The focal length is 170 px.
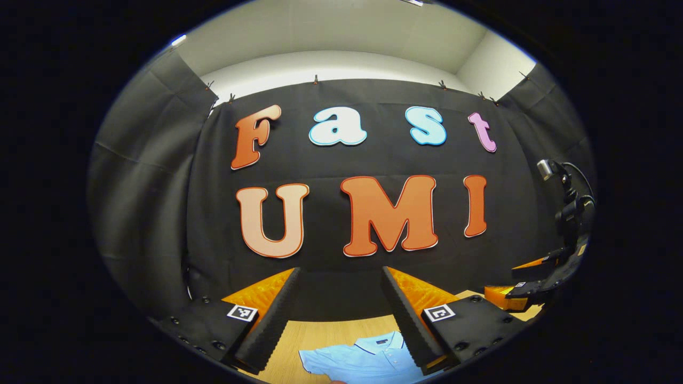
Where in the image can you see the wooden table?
(309,333)

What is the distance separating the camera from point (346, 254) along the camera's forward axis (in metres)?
0.563

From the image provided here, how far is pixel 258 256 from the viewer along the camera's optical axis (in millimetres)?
568

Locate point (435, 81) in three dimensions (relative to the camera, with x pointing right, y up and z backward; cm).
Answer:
(79.6, 109.1, -95.6)

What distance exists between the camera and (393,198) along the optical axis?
592 mm

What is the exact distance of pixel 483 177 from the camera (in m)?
0.622

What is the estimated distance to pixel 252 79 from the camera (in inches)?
35.76

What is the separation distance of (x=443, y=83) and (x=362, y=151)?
1194mm

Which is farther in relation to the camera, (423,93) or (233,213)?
(423,93)

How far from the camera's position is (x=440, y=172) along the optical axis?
2.091 feet

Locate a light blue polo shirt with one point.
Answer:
[363,358]

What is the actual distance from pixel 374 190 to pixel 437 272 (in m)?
0.474

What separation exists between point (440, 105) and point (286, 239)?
46.08 inches

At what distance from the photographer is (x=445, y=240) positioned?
57.5 cm

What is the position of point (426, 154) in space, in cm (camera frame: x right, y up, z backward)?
(37.2, 20.3, -65.8)

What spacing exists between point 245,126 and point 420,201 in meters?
0.932

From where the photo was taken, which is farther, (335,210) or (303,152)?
(303,152)

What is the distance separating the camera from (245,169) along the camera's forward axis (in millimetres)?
667

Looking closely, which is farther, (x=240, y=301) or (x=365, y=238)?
(x=365, y=238)
